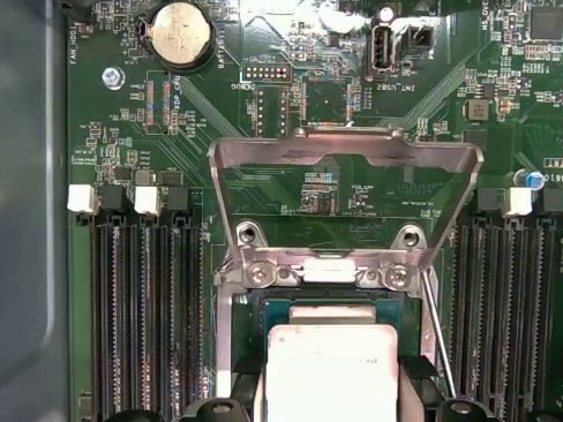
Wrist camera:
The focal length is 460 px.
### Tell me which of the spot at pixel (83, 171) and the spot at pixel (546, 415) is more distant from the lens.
spot at pixel (83, 171)

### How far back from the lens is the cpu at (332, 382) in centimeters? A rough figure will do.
15

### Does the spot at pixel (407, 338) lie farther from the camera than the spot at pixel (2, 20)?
Yes.

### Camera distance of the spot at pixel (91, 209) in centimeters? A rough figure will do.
14

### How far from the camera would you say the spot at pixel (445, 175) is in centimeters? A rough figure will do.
15

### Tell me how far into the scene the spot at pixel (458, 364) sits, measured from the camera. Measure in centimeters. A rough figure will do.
16

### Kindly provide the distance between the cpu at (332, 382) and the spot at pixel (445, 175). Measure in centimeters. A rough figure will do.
8

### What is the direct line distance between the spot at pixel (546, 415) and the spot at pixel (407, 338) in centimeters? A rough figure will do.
6

